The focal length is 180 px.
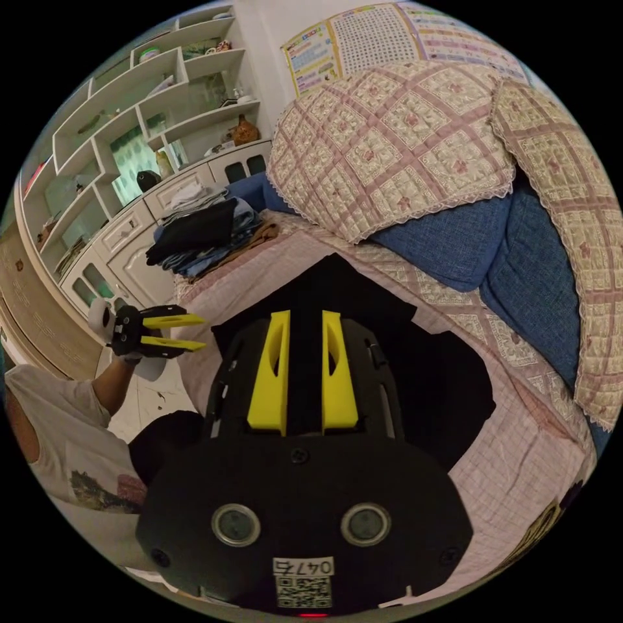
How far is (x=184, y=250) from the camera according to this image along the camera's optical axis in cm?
59.2

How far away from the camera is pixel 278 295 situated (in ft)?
1.553

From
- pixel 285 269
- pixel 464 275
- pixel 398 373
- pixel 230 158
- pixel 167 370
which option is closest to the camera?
pixel 398 373

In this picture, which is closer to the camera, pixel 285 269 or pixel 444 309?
pixel 444 309

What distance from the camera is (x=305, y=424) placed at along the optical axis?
0.888 ft

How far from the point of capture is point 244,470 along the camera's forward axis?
40 millimetres

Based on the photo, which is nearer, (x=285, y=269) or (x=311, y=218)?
(x=285, y=269)

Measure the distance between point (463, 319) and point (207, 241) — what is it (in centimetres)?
84.4

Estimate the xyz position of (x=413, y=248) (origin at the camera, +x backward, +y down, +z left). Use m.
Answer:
(-0.417, -0.173, -0.266)

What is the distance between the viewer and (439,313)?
0.364m

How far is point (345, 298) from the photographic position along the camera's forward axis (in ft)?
1.367

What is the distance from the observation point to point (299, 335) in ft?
1.256

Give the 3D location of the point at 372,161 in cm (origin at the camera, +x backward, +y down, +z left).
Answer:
(-37.8, -42.0, -16.5)

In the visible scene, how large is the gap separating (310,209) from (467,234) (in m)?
0.555

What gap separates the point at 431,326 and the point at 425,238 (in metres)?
0.217

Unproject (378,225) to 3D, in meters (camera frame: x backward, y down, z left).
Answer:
(-0.443, -0.243, -0.181)

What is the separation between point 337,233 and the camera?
60.0 centimetres

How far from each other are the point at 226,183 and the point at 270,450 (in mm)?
1641

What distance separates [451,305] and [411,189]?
0.985 feet

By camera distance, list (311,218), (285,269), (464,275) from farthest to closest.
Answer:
(311,218) → (285,269) → (464,275)

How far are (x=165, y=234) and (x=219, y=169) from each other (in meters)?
0.842

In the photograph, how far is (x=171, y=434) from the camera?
25.6 cm

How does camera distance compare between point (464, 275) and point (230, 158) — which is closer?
point (464, 275)
